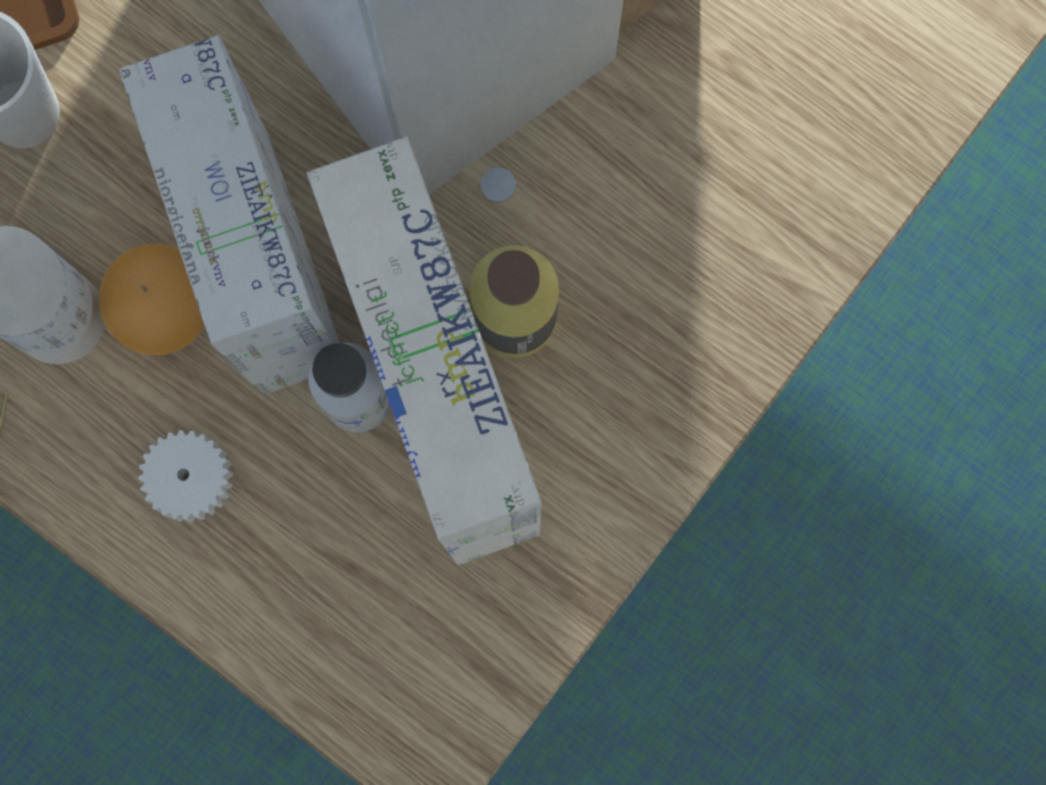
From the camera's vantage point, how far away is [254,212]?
110.7 centimetres

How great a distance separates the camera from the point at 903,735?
1.911 meters

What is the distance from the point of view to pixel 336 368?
1.179 metres

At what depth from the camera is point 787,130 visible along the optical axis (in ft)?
4.367

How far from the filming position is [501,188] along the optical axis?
1.325m

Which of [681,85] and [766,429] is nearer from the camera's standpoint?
[681,85]

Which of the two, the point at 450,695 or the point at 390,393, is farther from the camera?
the point at 450,695

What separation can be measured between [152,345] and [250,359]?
11.3 centimetres

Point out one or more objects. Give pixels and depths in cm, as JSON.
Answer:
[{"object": "box", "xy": [428, 351], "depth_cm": 103.7}]

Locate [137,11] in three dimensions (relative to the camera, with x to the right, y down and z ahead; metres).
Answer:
(-0.251, -0.247, 1.343)

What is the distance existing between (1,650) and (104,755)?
138mm

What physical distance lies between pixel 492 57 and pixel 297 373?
253 millimetres

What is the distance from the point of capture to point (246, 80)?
4.386ft

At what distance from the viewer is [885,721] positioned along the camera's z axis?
191.3 cm

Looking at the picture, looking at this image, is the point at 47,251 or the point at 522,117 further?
the point at 522,117

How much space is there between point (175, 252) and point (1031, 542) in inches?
38.65

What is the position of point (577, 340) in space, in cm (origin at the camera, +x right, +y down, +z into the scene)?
(3.5, -3.3, 131.4)

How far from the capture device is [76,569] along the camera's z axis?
1.935 m
